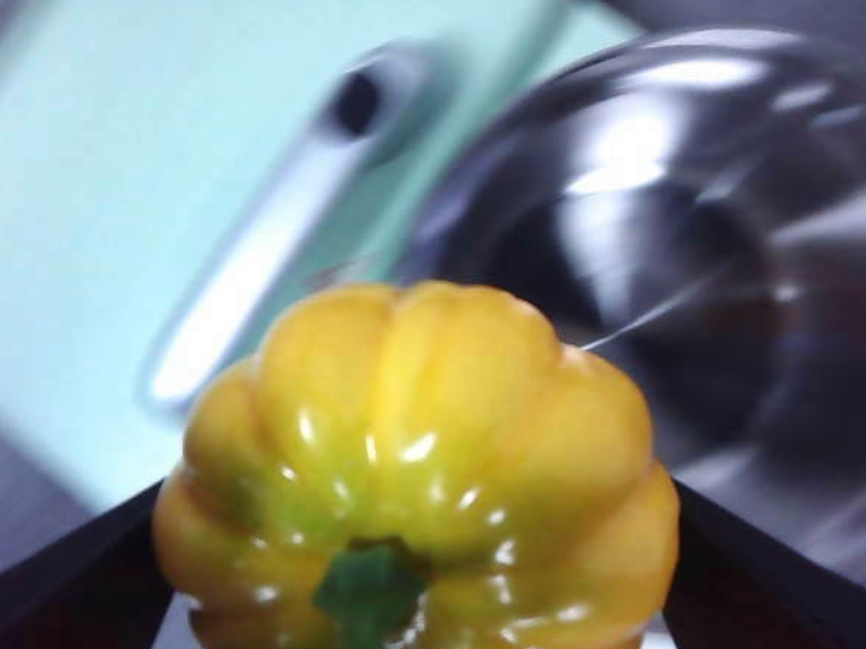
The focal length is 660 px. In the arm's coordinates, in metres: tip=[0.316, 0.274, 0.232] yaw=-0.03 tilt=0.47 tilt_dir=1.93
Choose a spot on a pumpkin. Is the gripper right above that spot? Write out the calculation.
Pumpkin: pixel (419, 487)
Spot straight below the gripper: (417, 489)
Error right in the image ~ 0.008 m
Error up in the image ~ 0.008 m
Image right, in the arm's axes = (cos(yaw), sin(yaw)) = (cos(-0.03), sin(-0.03)) = (1.000, -0.030)
Image up, in the arm's axes = (-sin(yaw), cos(yaw)) = (0.030, 1.000)
Move = error right * image right + error up * image up = 0.008 * (1.000, -0.030) + 0.008 * (0.030, 1.000) = (0.008, 0.008) m
Goal = tip + move = (0.316, 0.274) + (0.008, 0.008) = (0.324, 0.282) m
Length of the move = sqrt(0.008**2 + 0.008**2) = 0.011 m
Lined up (within 0.02 m)? 0.011 < 0.02, so yes
